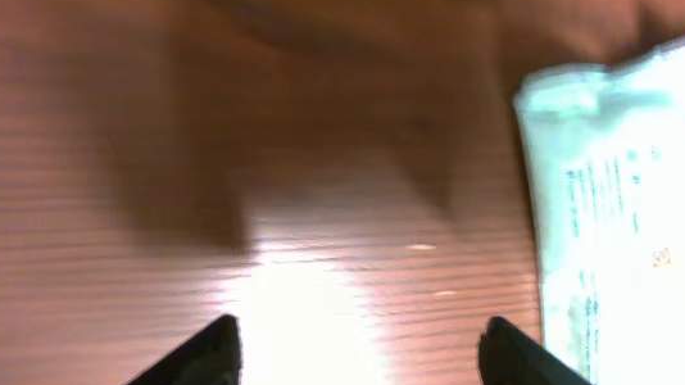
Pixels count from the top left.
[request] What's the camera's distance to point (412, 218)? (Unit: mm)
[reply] 119 mm, roughly.
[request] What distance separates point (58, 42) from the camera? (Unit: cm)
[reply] Somewhere near 10 cm.
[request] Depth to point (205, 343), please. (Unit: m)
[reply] It's 0.08 m away.
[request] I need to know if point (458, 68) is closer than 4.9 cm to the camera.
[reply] No.
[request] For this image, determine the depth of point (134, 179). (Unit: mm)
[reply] I'd say 107 mm.
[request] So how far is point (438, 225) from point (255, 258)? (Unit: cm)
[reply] My estimate is 5 cm.
